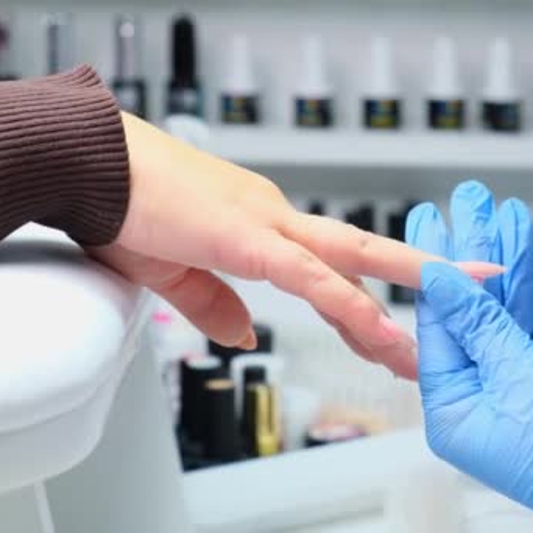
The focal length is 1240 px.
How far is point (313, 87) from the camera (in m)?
1.498
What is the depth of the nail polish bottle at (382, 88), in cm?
149.6
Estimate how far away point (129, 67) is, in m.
1.471
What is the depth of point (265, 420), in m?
1.001
